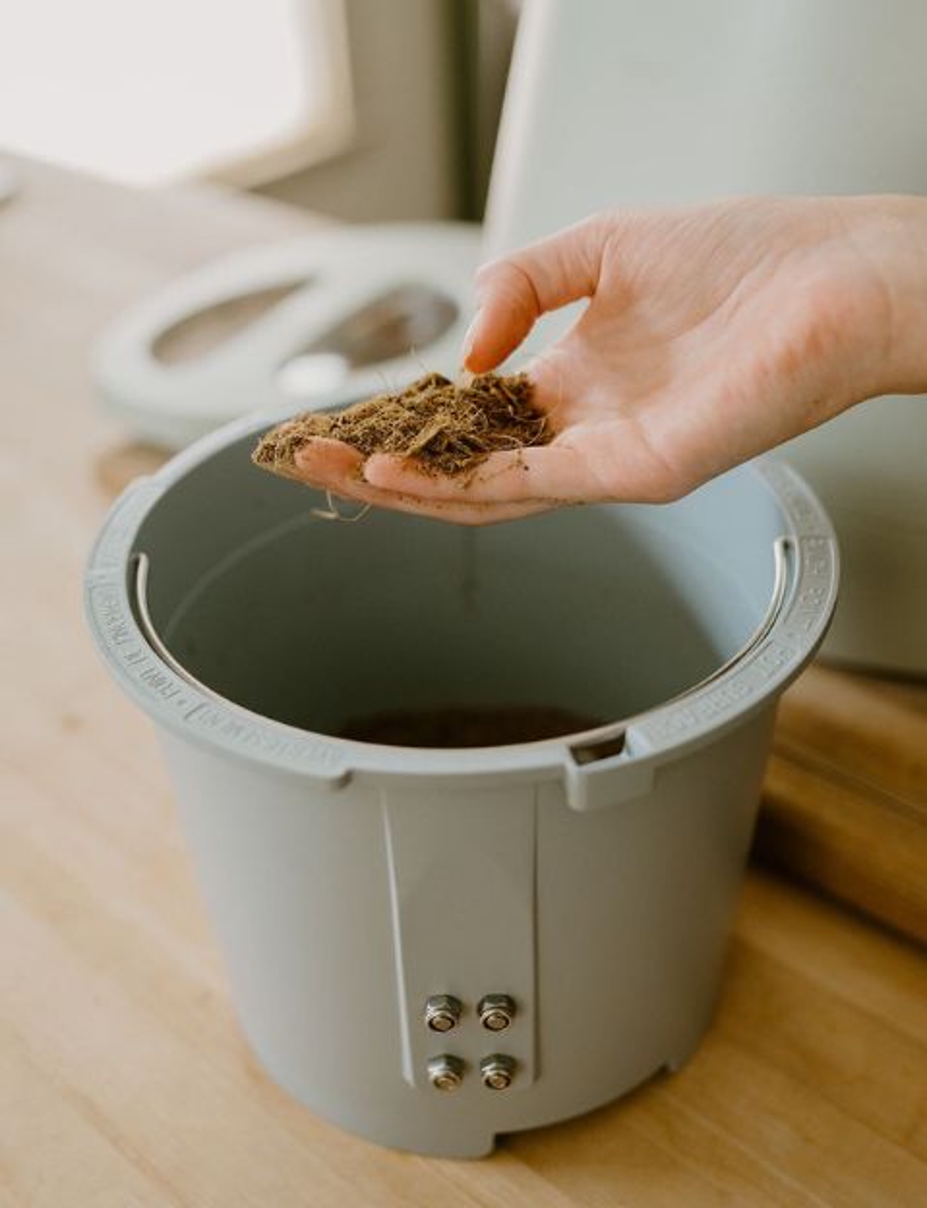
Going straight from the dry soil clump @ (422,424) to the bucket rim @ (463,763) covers 5.0 in.
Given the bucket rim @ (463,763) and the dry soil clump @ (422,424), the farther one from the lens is the dry soil clump.
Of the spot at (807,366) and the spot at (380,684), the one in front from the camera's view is the spot at (807,366).
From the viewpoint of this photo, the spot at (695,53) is 23.6 in away.
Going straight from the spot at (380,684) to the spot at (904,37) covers 11.2 in.
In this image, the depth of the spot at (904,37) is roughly 22.0 in.
